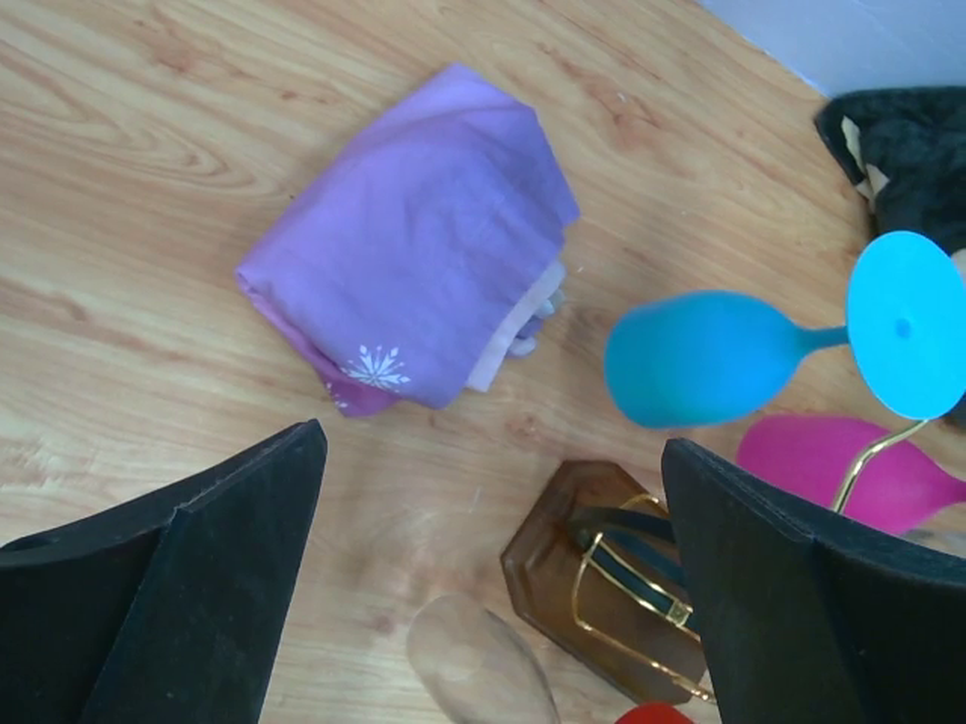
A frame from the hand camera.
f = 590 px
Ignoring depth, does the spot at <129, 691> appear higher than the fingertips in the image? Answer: No.
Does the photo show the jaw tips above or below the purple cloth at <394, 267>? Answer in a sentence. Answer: In the photo, the jaw tips are below the purple cloth at <394, 267>.
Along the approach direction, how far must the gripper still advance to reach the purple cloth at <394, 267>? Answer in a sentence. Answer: Projected onto the approach axis, the distance from the fingertips to the purple cloth at <394, 267> comes to 193 mm.
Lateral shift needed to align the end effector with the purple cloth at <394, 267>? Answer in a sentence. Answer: With respect to the gripper tips, the lateral displacement of the purple cloth at <394, 267> is 63 mm to the left.
